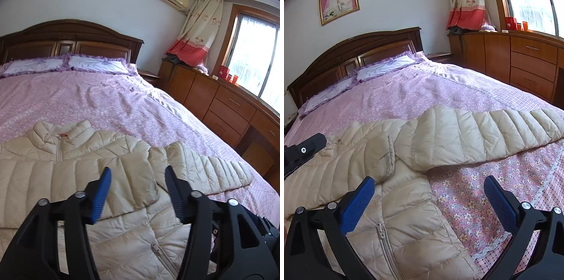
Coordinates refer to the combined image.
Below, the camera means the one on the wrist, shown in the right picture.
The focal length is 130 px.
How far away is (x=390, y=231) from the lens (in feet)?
0.477

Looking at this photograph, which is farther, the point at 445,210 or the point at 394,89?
the point at 394,89

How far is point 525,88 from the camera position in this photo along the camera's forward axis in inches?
37.56

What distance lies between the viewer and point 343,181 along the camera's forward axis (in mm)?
211

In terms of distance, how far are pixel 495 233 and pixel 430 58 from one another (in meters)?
1.821

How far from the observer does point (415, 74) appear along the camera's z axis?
33.28 inches

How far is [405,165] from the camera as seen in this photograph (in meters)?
0.228

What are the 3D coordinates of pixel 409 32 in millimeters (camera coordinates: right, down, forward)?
(-212, -1485, 1397)

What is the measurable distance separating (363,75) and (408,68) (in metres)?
0.481

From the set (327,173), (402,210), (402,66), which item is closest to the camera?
(402,210)

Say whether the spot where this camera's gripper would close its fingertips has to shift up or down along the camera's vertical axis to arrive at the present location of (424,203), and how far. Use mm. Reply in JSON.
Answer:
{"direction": "down", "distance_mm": 51}

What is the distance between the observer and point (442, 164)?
199 millimetres

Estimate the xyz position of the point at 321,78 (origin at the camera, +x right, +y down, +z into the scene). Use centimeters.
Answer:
(-135.0, -80.6, 121.2)

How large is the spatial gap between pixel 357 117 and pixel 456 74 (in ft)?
1.826

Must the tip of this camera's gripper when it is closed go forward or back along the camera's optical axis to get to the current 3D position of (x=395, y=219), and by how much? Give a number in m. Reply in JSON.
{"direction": "forward", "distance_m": 0.030}

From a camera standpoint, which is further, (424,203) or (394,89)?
(394,89)

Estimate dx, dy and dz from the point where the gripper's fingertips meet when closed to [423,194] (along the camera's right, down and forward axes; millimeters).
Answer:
(-6, 42, 52)

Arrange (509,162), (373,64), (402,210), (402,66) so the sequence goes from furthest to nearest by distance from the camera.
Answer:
(373,64), (402,66), (509,162), (402,210)

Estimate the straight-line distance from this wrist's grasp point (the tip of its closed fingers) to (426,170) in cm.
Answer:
9.4

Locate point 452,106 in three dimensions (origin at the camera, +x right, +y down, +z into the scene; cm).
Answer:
(8.4, -10.3, 38.8)

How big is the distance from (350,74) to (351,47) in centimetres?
39.1

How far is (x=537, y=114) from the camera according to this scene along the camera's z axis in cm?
26.6

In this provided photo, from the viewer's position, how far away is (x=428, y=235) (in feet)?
0.443

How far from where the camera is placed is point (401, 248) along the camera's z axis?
125 mm

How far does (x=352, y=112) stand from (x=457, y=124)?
499 mm

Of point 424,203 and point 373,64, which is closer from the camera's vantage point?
point 424,203

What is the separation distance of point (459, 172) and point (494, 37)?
5.054ft
